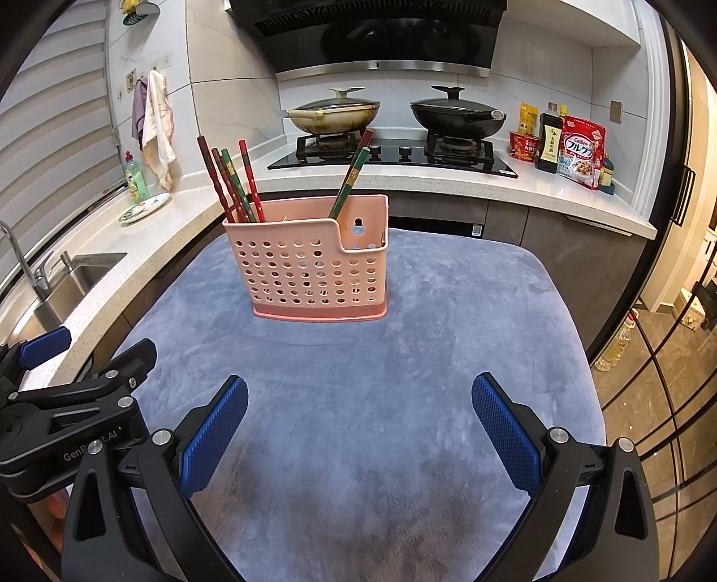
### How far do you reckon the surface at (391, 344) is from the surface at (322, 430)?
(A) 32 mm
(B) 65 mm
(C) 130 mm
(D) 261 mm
C

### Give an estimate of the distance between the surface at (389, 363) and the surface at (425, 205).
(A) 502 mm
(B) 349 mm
A

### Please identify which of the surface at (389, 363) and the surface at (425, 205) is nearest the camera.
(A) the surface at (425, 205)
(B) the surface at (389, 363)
B

